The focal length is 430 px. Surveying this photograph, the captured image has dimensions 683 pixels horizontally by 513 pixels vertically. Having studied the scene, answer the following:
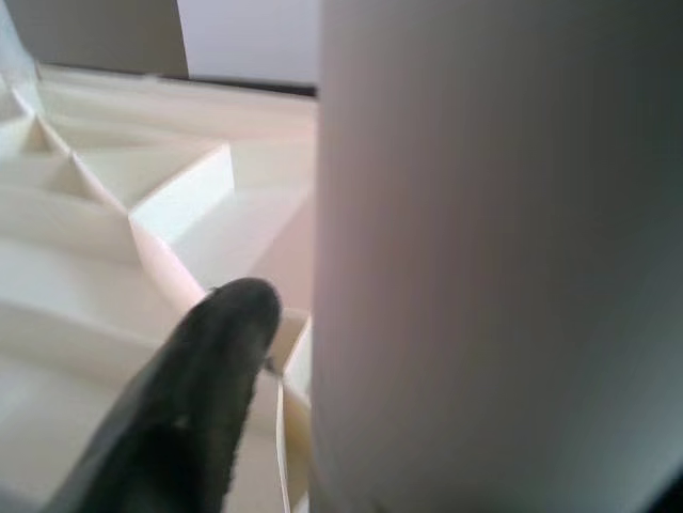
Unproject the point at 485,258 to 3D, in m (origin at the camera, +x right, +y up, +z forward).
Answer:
(0.021, -0.001, 0.065)

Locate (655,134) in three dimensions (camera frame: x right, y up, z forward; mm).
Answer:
(45, 17, 62)

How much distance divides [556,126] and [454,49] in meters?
0.023

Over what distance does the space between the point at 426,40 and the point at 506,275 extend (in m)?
0.047

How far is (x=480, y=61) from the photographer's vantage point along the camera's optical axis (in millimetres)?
73

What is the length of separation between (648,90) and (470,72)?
0.087ft

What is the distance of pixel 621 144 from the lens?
0.211 feet

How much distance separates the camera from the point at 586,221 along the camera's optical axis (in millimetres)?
79

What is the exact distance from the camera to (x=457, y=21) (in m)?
0.077

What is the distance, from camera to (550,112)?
6.8 centimetres

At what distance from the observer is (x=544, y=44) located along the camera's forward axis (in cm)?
7.0

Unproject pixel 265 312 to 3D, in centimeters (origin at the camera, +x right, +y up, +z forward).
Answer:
(-1.6, -1.2, 8.7)

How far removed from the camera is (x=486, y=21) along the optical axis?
0.073 m

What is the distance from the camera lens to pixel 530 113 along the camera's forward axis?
0.070 m

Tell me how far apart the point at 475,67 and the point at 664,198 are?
0.118ft

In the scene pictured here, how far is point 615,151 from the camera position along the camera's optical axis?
2.56 inches
